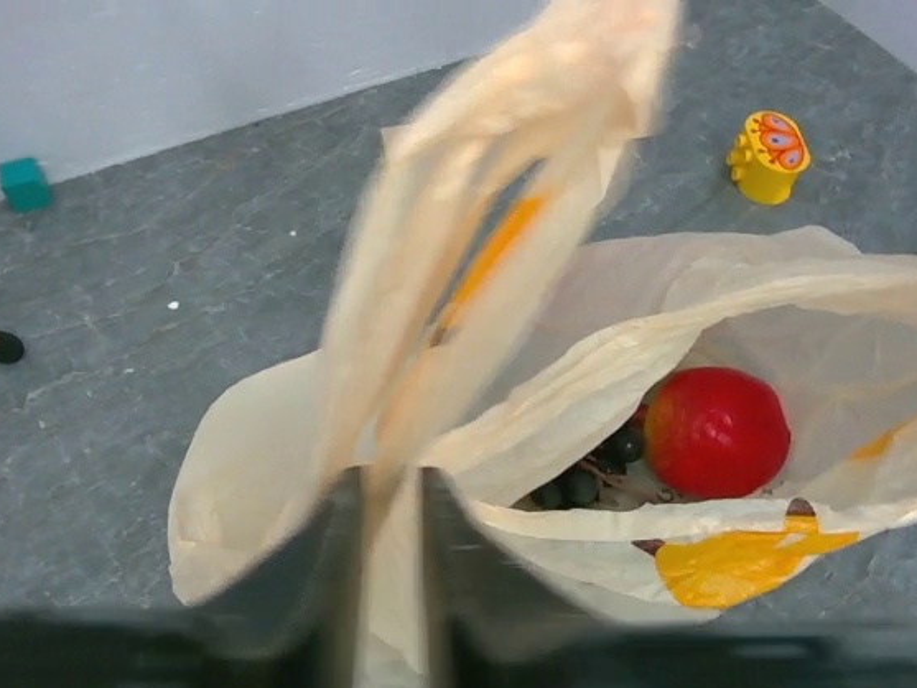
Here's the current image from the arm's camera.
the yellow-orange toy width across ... 5.0 centimeters
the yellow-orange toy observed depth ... 49.8 centimeters
